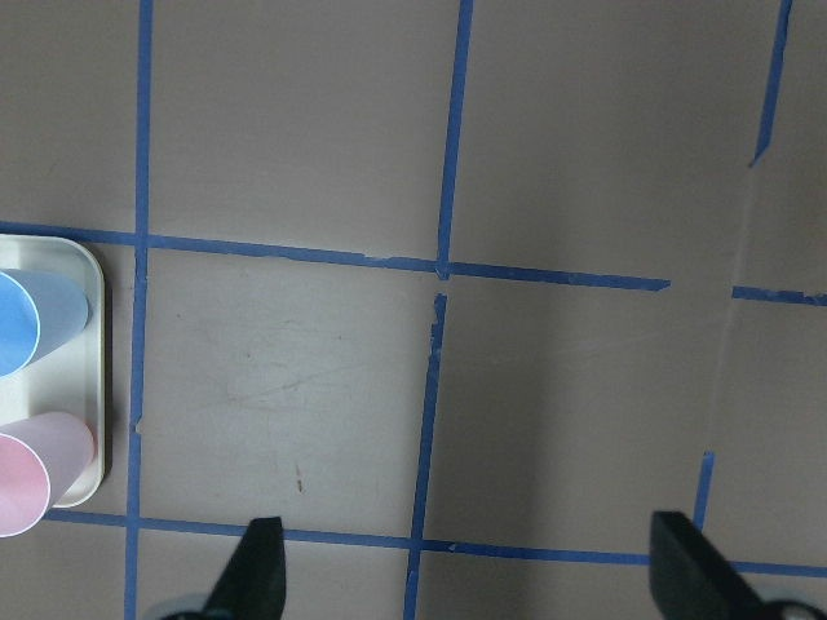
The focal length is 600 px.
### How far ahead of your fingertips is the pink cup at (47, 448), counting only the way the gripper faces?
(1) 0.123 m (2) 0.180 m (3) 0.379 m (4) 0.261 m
4

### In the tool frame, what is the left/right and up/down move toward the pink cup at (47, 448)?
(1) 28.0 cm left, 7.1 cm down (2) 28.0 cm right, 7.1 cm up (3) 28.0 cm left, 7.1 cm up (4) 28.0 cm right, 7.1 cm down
1

